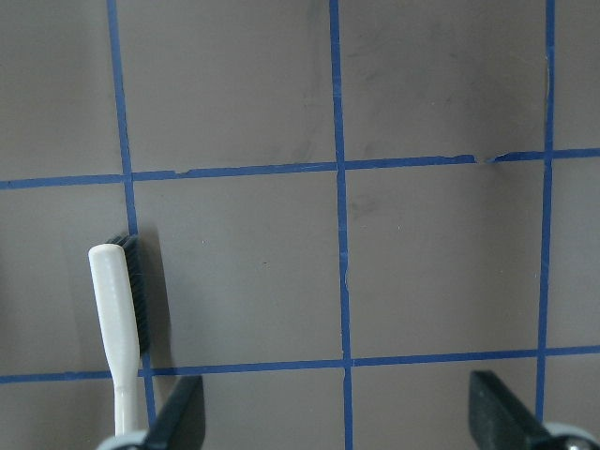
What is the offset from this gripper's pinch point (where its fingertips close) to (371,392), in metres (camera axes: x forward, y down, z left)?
(0.376, 0.150, -0.071)

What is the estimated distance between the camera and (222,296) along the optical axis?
518 millimetres

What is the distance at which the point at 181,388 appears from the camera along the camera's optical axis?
13.3 cm

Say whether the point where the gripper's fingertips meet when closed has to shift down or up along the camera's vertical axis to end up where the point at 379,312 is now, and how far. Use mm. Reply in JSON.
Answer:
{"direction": "down", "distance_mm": 49}

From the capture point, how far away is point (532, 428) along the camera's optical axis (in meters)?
0.11

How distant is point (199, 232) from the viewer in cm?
50.6

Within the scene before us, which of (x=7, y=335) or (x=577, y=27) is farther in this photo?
(x=7, y=335)

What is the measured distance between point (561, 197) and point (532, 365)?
207 millimetres

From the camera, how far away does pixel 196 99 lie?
0.48 m

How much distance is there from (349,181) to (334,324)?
173 mm

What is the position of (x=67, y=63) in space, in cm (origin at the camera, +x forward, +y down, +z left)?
(47.7, -17.6, 26.2)

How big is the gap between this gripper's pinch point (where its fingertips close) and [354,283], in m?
0.36

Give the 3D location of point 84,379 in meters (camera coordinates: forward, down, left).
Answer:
(0.535, 0.195, 0.273)

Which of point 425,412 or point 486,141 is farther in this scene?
point 425,412

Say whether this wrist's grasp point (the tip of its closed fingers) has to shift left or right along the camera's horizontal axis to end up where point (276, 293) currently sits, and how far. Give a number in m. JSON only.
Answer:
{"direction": "left", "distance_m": 0.046}

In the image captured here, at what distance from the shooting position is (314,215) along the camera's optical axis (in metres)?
0.50

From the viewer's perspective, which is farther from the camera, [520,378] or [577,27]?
[520,378]

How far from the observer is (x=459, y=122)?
0.49 meters

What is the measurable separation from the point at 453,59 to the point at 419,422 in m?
0.43

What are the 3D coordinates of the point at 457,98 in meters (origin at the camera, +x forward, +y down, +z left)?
(0.483, -0.138, -0.169)

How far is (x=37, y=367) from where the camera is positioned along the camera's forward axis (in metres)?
0.53

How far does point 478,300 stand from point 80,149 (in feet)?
1.63

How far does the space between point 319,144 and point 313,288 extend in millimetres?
168

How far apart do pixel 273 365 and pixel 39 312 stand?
0.29m

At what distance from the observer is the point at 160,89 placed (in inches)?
18.96
